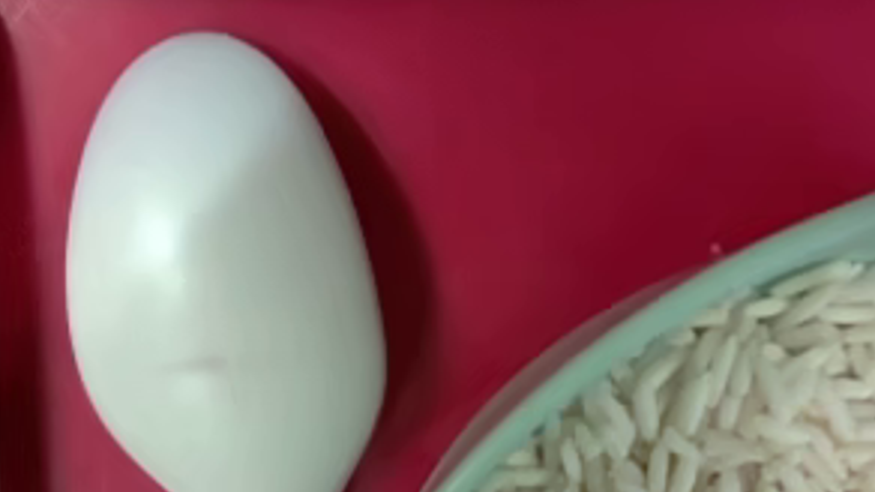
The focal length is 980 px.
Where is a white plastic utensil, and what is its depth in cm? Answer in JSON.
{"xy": [226, 328], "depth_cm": 10.0}
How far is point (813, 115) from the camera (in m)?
0.09
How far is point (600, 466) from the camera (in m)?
0.09
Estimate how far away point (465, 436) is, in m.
0.10
